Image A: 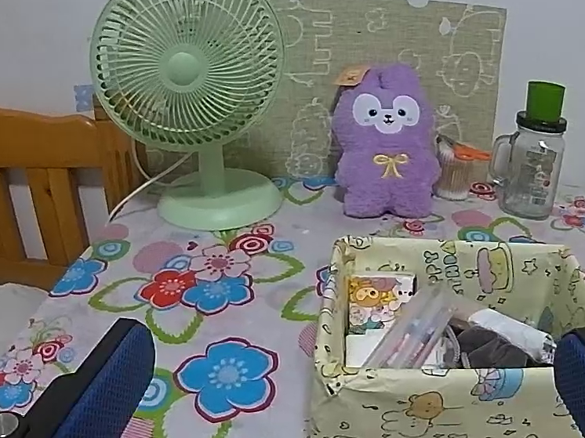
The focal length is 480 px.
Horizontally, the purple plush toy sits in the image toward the right.
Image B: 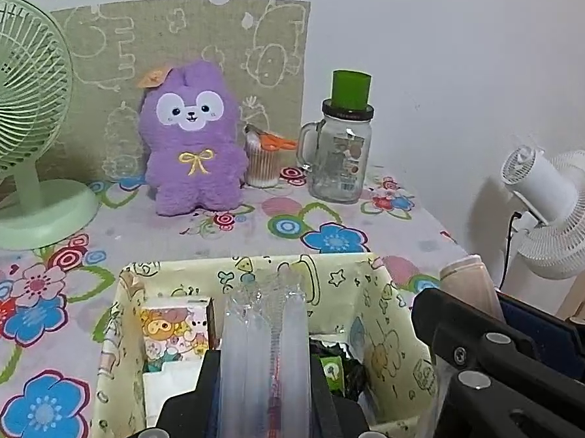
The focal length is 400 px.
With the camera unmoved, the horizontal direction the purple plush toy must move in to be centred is right.
